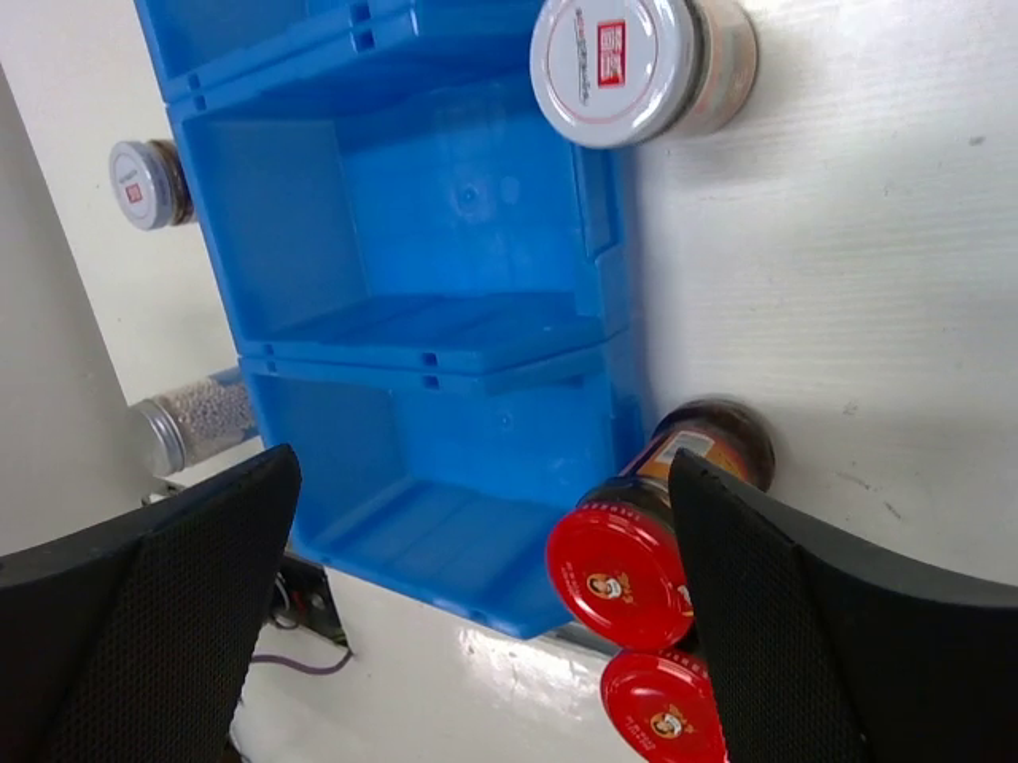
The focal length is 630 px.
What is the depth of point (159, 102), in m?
0.547
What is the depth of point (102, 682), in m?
0.080
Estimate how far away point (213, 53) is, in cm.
36.7
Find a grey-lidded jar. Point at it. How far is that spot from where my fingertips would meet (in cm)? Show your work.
Where the fingertips would meet: pixel (483, 460), depth ≈ 14.9 cm
Grey-lidded jar: pixel (147, 174), depth ≈ 42.4 cm
Forward = object depth − fingertip depth = 42.4 − 14.9 = 27.5 cm
Right of the fingertips ≈ -24.3 cm
Down from the fingertips ≈ -16.6 cm
Straight-line distance = √(forward² + right² + down²) = √(27.5² + (-24.3)² + (-16.6)²) = 40.3 cm
